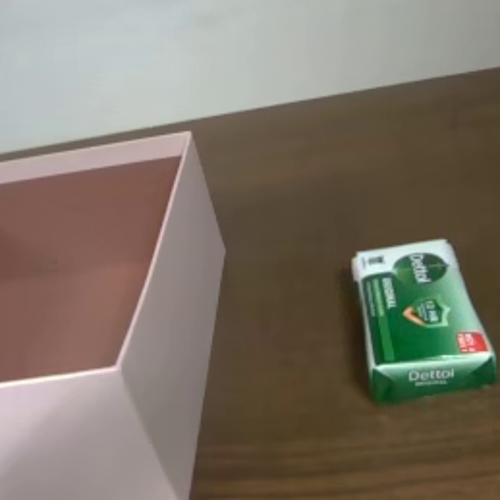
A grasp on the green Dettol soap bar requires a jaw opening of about 5.2 cm.
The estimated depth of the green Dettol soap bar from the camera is 28.8 cm.
